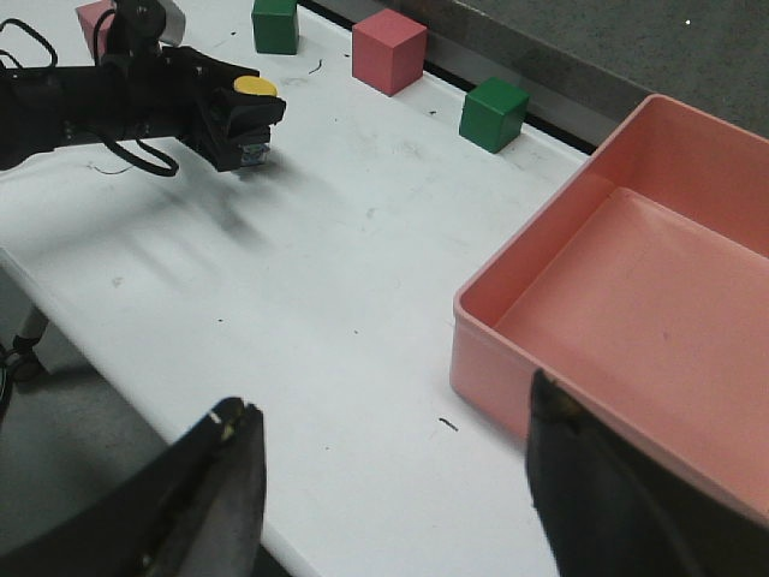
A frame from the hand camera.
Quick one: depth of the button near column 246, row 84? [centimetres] 50.2
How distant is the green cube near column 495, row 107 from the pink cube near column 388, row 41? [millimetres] 141
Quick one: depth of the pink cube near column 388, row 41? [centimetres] 63.1
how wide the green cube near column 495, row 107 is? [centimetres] 6.5
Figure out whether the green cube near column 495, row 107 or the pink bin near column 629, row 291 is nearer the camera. pink bin
